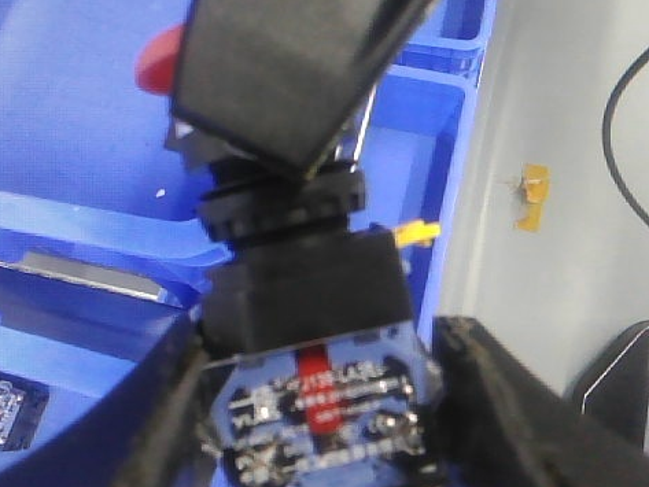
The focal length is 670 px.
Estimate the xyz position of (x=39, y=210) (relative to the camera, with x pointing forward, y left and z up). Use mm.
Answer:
(267, 113, 13)

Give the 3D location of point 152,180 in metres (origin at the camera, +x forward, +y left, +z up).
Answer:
(0.440, 0.113, 0.042)

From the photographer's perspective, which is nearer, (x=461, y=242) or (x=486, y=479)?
(x=486, y=479)

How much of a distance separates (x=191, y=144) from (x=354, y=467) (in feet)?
0.190

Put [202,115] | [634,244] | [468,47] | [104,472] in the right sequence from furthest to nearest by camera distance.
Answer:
1. [634,244]
2. [468,47]
3. [202,115]
4. [104,472]

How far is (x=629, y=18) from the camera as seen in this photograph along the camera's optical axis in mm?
1231

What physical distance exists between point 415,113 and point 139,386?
91.5cm

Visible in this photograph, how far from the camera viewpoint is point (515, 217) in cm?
117.3

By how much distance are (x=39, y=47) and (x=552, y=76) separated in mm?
990

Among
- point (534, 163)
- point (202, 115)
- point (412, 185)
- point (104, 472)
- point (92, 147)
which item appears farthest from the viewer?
point (534, 163)

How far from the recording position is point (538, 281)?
1129mm

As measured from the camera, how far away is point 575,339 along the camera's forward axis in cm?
108.5

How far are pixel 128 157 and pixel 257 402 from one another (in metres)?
0.370

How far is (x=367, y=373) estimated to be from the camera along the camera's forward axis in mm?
107

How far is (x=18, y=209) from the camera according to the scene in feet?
0.879

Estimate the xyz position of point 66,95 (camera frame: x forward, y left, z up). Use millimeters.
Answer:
(471, 182, 105)

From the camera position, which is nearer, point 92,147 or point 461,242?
point 92,147

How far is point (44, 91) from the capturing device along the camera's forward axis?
18.65 inches

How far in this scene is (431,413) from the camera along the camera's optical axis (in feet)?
0.364

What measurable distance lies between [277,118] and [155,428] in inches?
1.70

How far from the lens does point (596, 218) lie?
114.0cm

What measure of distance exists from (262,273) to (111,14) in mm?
445

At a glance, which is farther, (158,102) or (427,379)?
(158,102)
